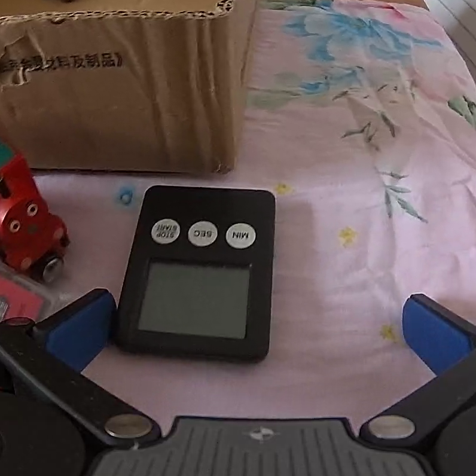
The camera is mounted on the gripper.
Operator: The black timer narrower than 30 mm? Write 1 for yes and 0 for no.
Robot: 0
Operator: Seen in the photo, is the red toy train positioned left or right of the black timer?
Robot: left
